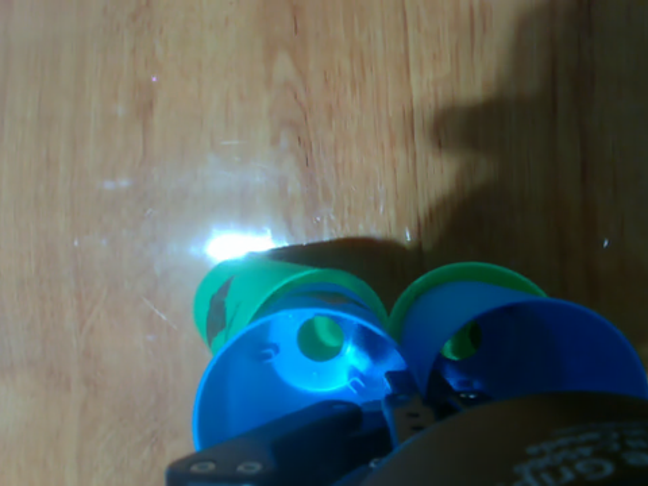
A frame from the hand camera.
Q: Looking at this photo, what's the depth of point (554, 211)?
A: 13.8 inches.
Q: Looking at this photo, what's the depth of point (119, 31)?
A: 13.5 inches.
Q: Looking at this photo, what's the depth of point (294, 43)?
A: 13.5 inches.
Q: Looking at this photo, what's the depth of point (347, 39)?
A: 13.5 inches.
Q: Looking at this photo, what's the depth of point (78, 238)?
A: 13.8 inches.
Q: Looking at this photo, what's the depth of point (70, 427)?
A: 14.1 inches.
